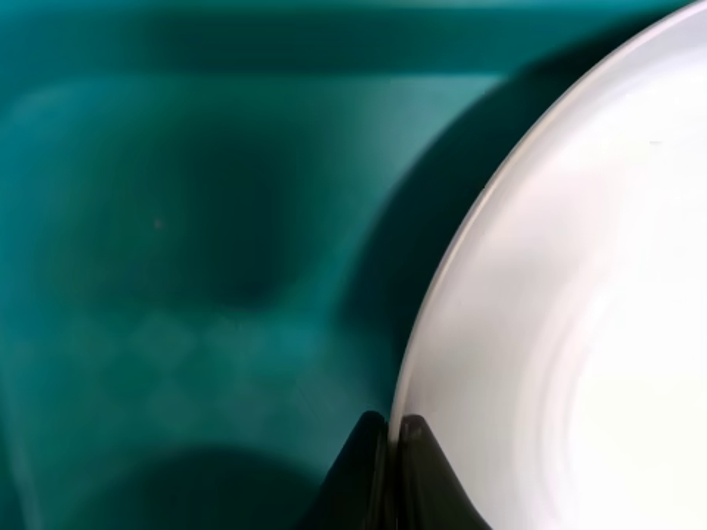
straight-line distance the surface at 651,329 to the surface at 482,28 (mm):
88
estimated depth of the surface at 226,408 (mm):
122
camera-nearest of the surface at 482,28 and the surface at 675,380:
surface at 482,28
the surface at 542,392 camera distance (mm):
121
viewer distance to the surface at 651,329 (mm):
121
